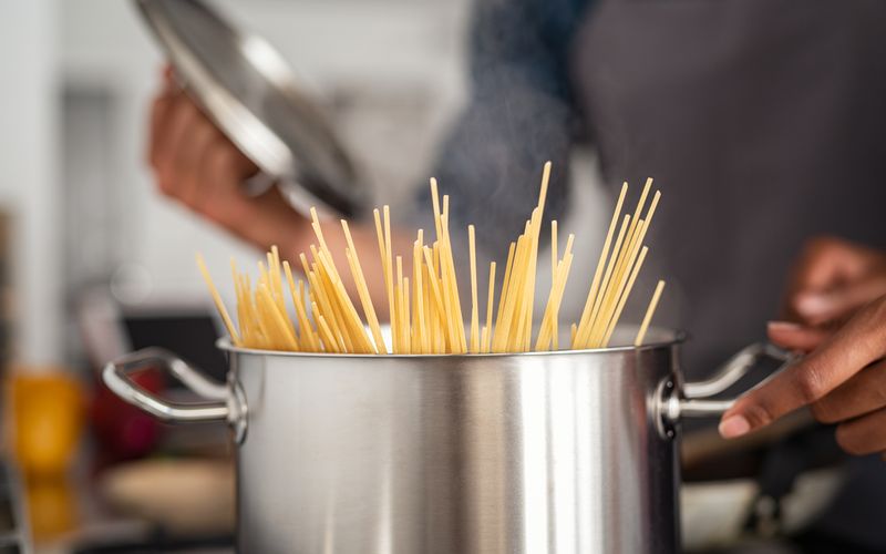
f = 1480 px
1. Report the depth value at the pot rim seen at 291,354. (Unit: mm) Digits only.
641
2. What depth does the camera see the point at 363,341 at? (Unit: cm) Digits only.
67.0
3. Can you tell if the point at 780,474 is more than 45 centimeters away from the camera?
Yes
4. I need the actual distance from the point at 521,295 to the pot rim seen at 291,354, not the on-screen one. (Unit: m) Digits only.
0.106
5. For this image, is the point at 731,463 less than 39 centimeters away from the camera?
No
